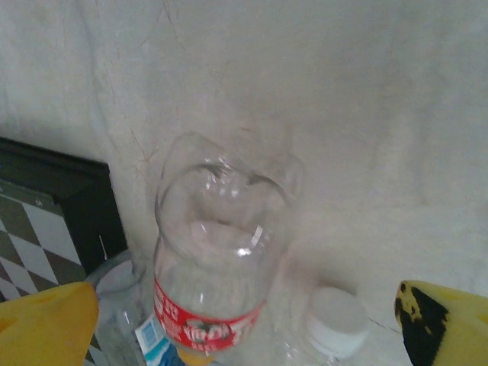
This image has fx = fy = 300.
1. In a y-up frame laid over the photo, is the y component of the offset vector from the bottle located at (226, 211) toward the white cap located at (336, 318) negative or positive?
negative
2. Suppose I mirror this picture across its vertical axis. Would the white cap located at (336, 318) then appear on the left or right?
left
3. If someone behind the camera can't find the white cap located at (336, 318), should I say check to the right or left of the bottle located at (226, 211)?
right
